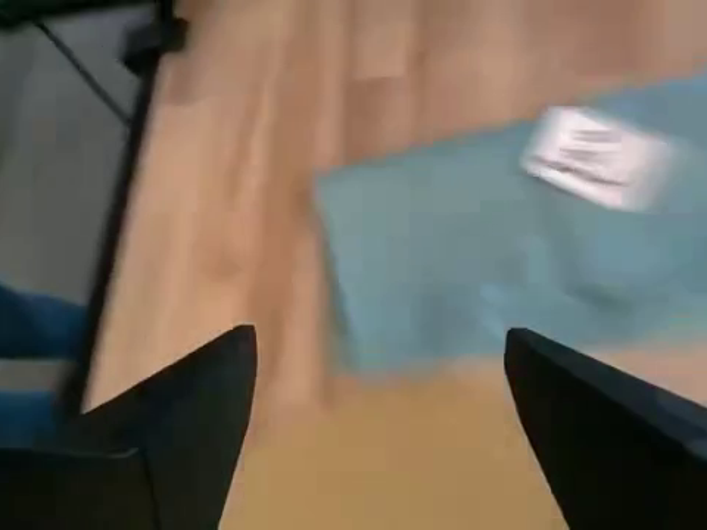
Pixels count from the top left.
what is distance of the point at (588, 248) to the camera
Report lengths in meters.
0.239
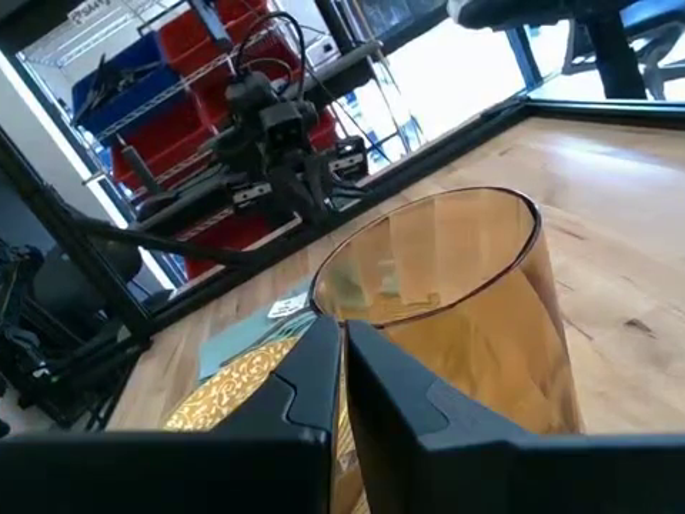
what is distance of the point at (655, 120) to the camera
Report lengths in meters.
0.540
